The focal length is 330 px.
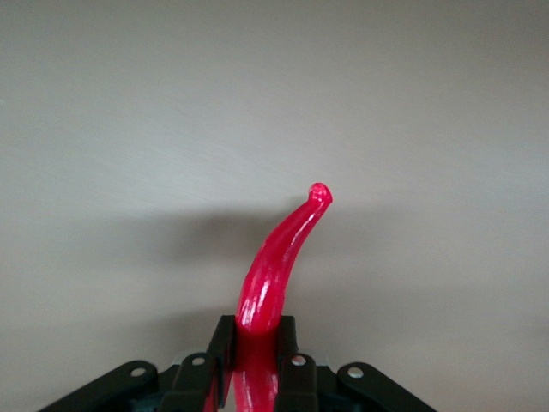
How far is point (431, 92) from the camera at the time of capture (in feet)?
0.698

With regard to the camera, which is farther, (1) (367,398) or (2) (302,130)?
(2) (302,130)

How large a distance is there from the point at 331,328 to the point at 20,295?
0.182 metres

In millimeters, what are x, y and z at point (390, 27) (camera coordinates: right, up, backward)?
(72, 115, -209)

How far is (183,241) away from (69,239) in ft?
0.210

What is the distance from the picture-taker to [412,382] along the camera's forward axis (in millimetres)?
214

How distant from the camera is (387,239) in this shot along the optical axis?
8.29 inches

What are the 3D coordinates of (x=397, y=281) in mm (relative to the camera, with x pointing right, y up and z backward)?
(77, -46, -212)

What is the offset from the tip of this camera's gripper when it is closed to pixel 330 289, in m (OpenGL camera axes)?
(0.044, 0.013, -0.043)

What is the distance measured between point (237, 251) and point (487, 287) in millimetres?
168

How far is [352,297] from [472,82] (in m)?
0.160

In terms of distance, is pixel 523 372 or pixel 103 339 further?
pixel 523 372

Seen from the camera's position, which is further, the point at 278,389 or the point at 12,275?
the point at 12,275

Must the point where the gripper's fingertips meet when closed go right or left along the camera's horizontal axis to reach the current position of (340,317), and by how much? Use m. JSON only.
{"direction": "right", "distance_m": 0.050}

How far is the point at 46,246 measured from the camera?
7.36 inches

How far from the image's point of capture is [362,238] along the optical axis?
8.21 inches

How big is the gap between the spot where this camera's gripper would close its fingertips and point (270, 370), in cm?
2.5

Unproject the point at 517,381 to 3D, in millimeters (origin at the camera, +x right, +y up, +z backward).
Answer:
(163, -117, -224)

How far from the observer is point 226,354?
5.15 inches

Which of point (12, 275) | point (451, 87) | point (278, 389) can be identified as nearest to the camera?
point (278, 389)

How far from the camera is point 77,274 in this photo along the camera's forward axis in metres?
0.189

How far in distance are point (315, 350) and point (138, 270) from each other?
11.3 cm

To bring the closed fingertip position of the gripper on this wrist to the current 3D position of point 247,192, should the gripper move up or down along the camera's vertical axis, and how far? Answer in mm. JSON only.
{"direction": "up", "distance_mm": 72}

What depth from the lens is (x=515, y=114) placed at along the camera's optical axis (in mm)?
220

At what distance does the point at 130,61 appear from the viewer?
0.628 ft

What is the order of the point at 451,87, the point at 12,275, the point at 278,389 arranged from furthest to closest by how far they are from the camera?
the point at 451,87
the point at 12,275
the point at 278,389

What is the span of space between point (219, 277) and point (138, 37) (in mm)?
148
